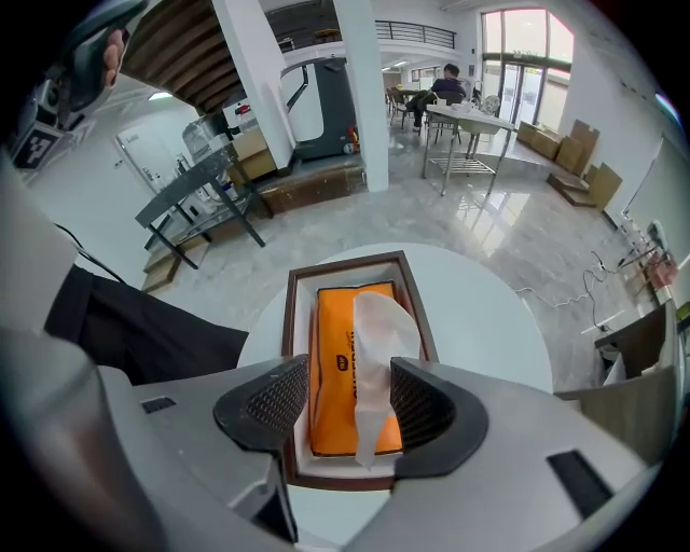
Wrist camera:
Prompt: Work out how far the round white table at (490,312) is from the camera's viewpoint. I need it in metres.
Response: The distance between the lens and the round white table at (490,312) is 0.193 m.

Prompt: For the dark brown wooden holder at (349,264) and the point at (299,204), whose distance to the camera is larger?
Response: Given the dark brown wooden holder at (349,264) and the point at (299,204), the farther one from the lens is the point at (299,204).

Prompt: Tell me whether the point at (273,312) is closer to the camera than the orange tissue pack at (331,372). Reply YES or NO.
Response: NO

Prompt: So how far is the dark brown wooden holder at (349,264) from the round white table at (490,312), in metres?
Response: The vector from the dark brown wooden holder at (349,264) to the round white table at (490,312) has a length of 0.222 m.

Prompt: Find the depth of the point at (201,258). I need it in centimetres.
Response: In camera coordinates, the point at (201,258) has a depth of 155.4 cm.

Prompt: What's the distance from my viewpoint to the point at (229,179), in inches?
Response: The point at (229,179) appears at a camera distance of 55.7 in.

